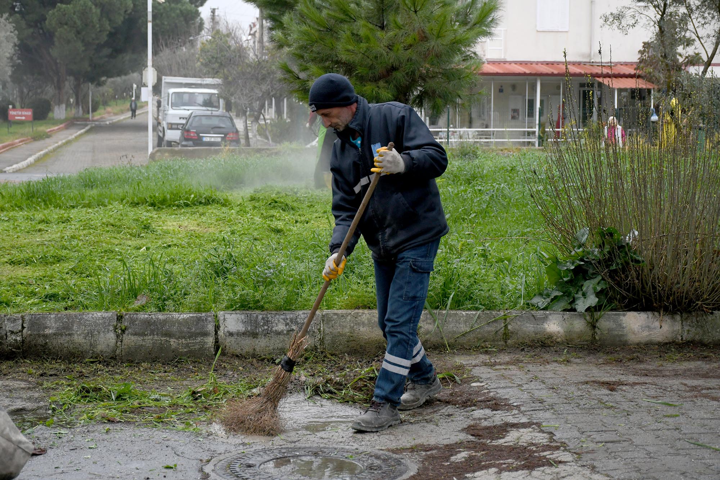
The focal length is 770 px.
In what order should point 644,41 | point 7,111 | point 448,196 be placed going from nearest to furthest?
point 448,196 < point 644,41 < point 7,111

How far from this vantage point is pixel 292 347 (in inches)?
167

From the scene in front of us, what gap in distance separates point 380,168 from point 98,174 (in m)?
10.0

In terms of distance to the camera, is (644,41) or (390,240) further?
(644,41)

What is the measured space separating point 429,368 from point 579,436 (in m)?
0.96

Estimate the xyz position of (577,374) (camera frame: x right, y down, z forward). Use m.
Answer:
(1.30, 0.81, 4.64)

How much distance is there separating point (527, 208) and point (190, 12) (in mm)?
49025

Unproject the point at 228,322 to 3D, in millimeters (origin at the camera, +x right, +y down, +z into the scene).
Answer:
(-874, 550, 5145)

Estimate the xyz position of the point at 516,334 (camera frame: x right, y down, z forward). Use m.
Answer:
(1.06, 0.64, 5.29)

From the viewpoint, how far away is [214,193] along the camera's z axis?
35.6 ft

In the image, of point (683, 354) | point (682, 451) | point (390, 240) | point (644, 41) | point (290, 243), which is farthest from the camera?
point (644, 41)

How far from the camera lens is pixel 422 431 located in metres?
3.93

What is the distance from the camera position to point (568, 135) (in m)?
5.80

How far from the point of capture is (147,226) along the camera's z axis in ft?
28.2

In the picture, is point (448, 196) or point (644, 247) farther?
point (448, 196)

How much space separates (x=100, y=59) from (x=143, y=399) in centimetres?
4676

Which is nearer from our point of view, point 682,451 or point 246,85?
point 682,451

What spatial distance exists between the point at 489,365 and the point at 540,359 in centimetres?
36

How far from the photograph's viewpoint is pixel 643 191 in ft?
17.4

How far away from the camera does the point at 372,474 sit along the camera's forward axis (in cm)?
334

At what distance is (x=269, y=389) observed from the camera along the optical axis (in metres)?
4.09

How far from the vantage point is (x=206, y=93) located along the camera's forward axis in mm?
30062

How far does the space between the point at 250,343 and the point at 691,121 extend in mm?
3355
